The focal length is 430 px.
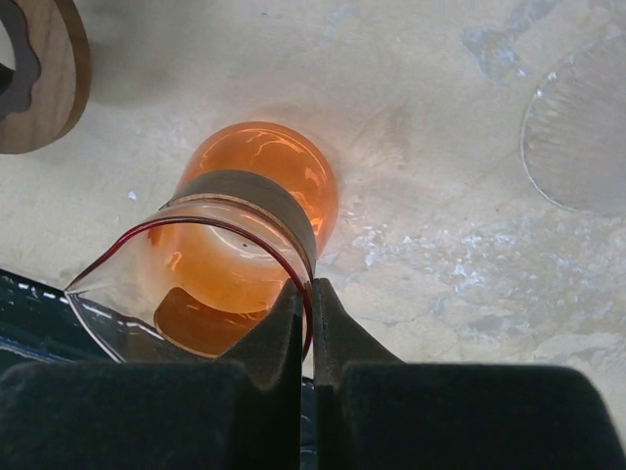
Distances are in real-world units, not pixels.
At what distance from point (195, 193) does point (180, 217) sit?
0.75 inches

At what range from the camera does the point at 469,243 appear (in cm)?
26.0

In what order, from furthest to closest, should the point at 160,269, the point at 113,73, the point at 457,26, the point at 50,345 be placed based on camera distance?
the point at 50,345 → the point at 113,73 → the point at 457,26 → the point at 160,269

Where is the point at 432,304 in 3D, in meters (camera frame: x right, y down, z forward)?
(0.079, 0.046, 0.281)

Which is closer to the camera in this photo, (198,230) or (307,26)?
(198,230)

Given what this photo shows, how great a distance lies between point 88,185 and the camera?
27.7cm

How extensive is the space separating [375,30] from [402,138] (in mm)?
58

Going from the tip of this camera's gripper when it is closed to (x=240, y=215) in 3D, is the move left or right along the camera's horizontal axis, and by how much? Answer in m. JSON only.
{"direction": "left", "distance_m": 0.021}

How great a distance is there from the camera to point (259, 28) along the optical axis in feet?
0.739

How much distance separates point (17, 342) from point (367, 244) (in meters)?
0.293

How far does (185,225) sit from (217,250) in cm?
1.6

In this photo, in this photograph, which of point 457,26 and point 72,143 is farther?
point 72,143

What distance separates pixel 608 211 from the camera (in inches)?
9.50

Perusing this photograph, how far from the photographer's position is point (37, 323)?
12.92 inches

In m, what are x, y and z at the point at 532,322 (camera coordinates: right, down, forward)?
(0.144, 0.058, 0.278)

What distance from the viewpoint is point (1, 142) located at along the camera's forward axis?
201 mm

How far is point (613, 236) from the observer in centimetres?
24.7

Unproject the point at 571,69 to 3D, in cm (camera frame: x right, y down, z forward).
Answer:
(13.1, -8.4, 21.5)

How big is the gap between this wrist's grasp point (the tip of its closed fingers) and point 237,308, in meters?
0.036

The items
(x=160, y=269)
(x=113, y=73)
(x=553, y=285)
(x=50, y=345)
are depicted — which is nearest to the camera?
(x=160, y=269)

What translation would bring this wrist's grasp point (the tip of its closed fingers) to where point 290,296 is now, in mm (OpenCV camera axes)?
(-4, 0, -28)

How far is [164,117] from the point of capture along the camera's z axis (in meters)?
0.252

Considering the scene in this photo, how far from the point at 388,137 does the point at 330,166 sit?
3.7 centimetres

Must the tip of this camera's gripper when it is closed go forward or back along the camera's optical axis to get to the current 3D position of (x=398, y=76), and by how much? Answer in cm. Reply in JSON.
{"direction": "forward", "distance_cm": 7.7}

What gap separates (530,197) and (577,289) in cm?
7.2

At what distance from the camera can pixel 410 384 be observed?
0.109 feet

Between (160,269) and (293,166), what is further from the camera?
(293,166)
